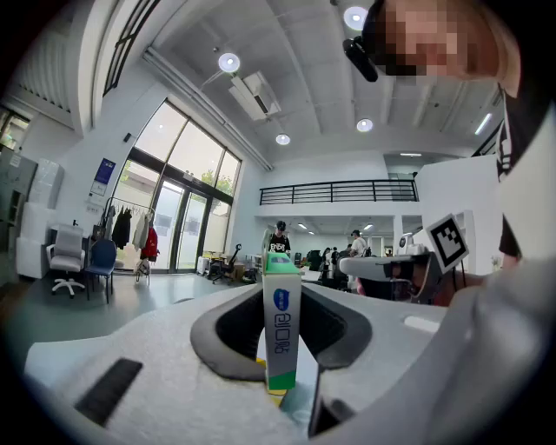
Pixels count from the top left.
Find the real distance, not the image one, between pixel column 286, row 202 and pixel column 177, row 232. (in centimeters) 412.2
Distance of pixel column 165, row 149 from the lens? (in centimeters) 258.8
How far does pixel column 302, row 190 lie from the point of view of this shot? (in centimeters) 536.1
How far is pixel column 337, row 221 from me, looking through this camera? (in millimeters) 5205
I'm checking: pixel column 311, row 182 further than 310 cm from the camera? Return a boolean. True
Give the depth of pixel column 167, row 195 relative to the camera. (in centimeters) 283.2
